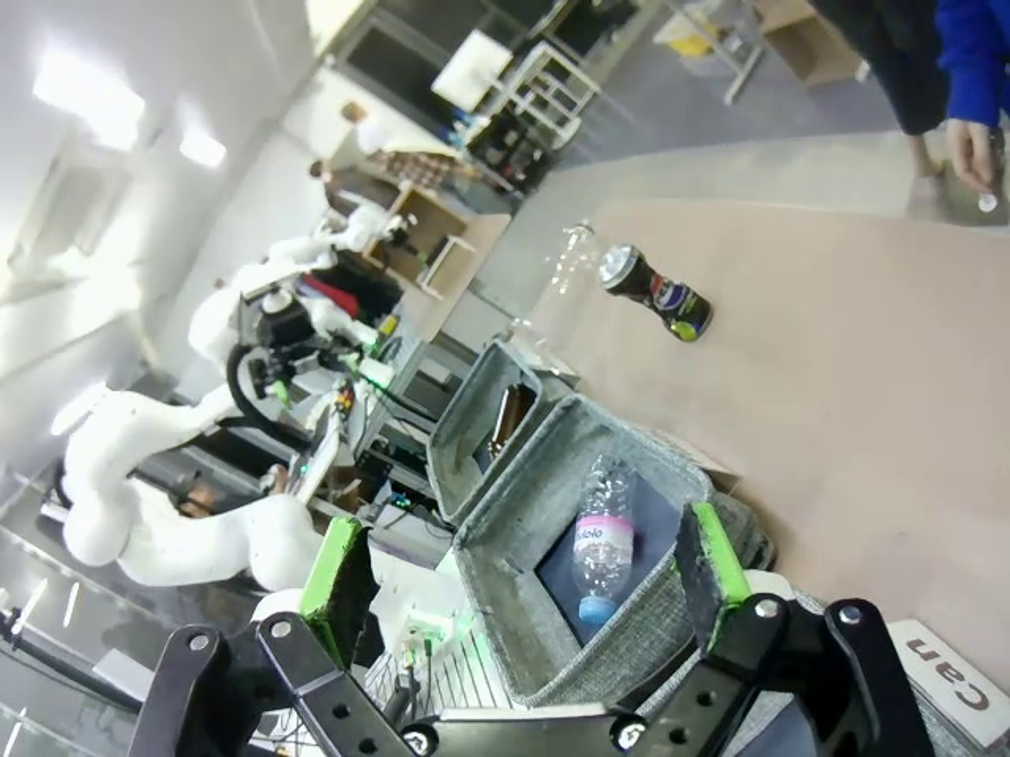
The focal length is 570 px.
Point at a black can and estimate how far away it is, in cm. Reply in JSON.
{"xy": [628, 276], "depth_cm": 57.2}
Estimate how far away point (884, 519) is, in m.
0.333
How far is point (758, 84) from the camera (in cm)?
252.5
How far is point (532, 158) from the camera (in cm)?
481.8
